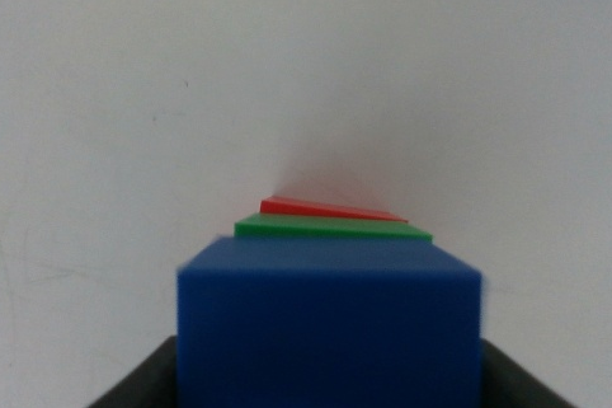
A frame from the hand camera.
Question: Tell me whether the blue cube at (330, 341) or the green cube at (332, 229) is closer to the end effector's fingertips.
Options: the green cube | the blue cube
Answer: the blue cube

